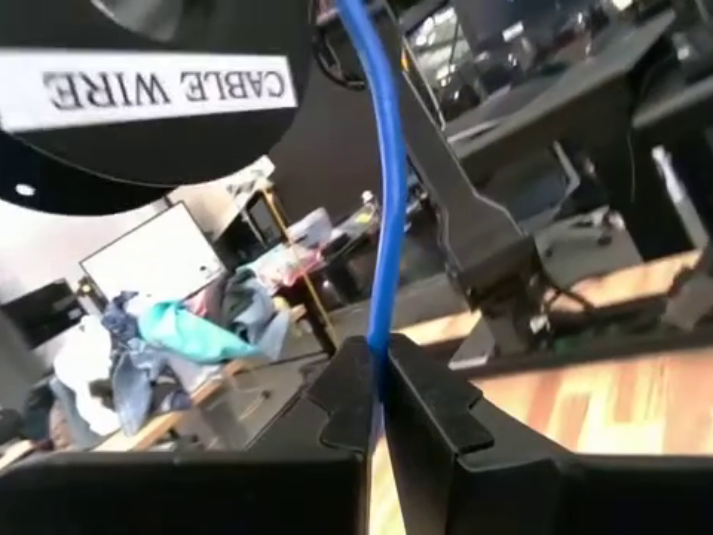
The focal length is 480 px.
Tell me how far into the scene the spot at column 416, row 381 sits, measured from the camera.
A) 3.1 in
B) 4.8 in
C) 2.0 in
A
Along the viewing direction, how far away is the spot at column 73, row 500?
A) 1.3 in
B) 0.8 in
A
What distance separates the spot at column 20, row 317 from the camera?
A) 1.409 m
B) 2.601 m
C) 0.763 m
B
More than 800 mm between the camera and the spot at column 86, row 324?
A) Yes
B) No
A
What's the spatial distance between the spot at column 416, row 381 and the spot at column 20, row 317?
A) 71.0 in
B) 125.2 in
B
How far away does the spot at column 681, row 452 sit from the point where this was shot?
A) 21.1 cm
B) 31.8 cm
B
